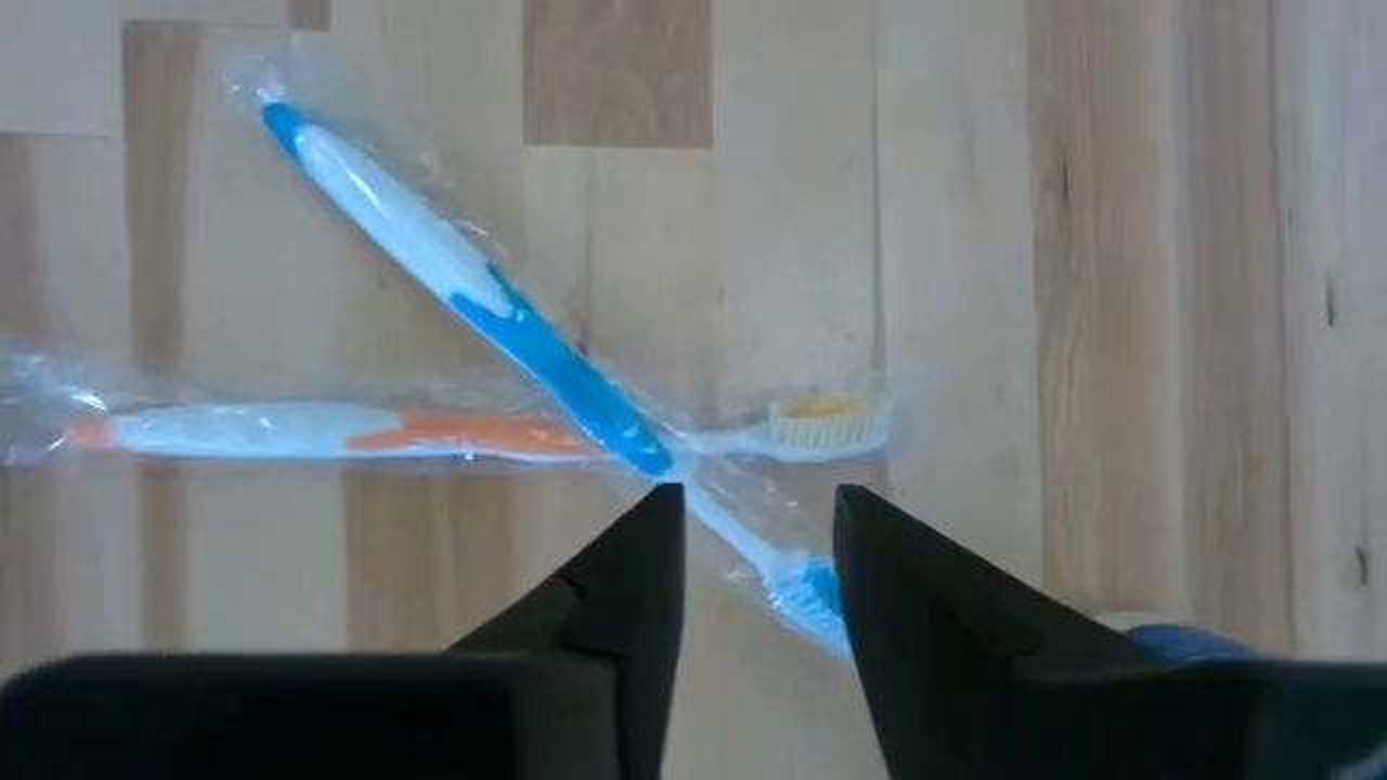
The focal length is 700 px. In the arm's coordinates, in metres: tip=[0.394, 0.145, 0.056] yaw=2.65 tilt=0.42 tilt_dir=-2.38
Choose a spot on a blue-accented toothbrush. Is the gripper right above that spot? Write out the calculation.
Blue-accented toothbrush: pixel (421, 239)
Spot straight below the gripper: (700, 476)
Offset right in the image ≈ -0.065 m
Offset up in the image ≈ 0.053 m
Image right, in the arm's axes = (cos(yaw), sin(yaw)) = (cos(2.65), sin(2.65)) = (-0.882, 0.472)
Image up, in the arm's axes = (-sin(yaw), cos(yaw)) = (-0.472, -0.882)
Move = offset right × image right + offset up × image up = -0.065 × (-0.882, 0.472) + 0.053 × (-0.472, -0.882) = (0.032, -0.077) m
New position = tip + move = (0.394, 0.145) + (0.032, -0.077) = (0.426, 0.068) m
Length of the move = √(0.032² + (-0.077)²) = 0.083 m
Lined up (within 0.02 m)? 0.083 ≥ 0.02, so no
